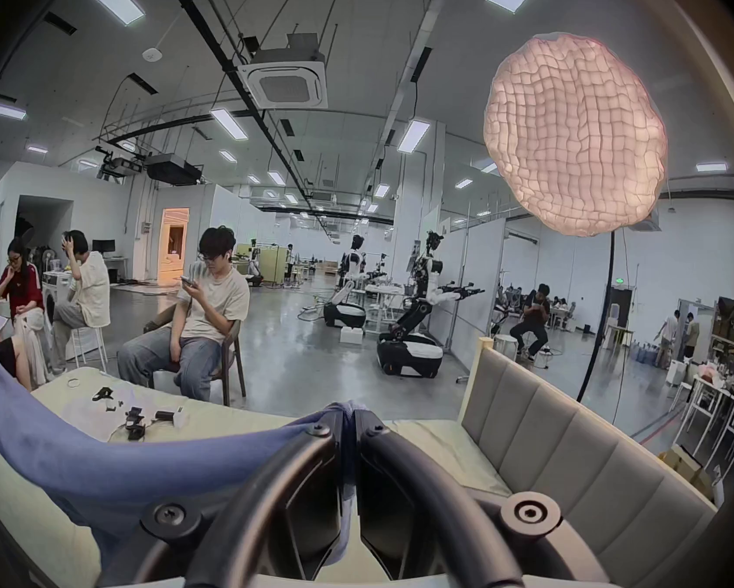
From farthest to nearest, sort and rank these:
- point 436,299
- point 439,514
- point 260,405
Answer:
point 436,299 → point 260,405 → point 439,514

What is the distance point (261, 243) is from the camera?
698.8 centimetres

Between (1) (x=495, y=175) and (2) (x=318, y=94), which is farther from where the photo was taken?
(1) (x=495, y=175)

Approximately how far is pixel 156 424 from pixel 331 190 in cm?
787.5

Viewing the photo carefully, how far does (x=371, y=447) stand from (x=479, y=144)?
26.031 feet

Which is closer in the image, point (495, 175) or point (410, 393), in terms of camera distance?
point (410, 393)

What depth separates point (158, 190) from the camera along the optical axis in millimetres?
5263

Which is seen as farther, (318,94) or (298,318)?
(298,318)

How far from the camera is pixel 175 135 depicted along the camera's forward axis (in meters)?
4.593

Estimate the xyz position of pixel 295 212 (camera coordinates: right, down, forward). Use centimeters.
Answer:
(-214.6, -249.9, 713.6)

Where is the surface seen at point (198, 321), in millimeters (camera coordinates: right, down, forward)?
(-1010, 158, 1256)

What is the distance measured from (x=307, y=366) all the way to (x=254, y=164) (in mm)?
6828

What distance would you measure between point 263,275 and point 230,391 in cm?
585.3

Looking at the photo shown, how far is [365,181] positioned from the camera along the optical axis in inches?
291.96

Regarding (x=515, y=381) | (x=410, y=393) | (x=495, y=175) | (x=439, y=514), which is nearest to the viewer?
(x=439, y=514)

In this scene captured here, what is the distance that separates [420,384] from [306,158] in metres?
7.359

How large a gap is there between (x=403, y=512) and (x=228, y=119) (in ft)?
16.264

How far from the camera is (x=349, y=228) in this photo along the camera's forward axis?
291.60 inches

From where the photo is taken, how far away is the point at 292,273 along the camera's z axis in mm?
7076

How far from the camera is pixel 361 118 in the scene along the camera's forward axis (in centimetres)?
541.0

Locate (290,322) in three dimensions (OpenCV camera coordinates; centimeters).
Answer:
(-127.3, 47.6, 399.0)

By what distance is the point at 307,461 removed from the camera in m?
0.065

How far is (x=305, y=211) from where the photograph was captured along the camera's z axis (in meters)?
7.145
